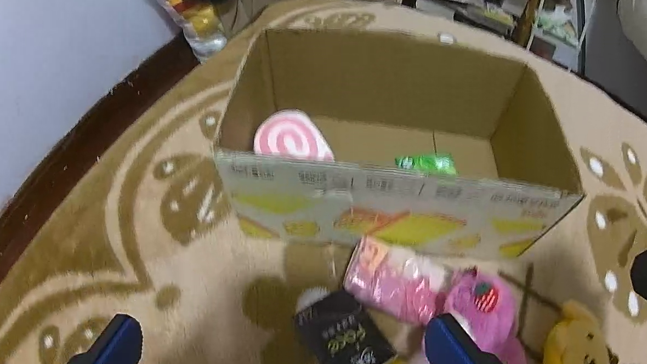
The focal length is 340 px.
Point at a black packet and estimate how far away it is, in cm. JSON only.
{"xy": [344, 339], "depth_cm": 21.1}
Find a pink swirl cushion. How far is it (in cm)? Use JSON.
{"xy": [291, 139], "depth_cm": 25.4}
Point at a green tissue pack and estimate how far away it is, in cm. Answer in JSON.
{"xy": [429, 162], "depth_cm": 26.6}
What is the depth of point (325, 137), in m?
0.33
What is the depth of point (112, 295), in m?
0.27
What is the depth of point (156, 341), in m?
0.23
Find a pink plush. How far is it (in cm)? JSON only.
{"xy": [486, 301], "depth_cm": 17.1}
